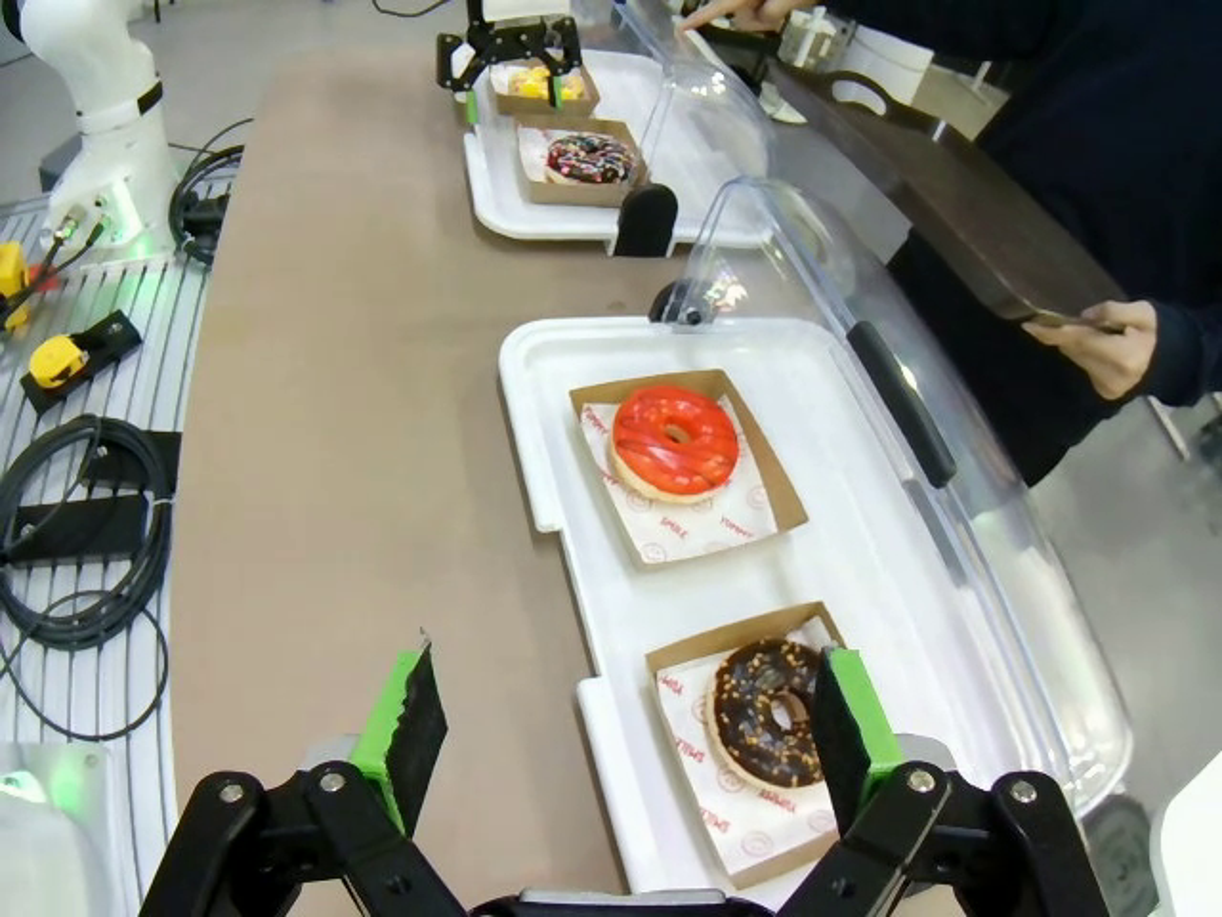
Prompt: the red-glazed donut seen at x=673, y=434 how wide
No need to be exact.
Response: Close to 90mm.

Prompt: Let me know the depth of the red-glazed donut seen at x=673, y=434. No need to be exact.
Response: Approximately 478mm.

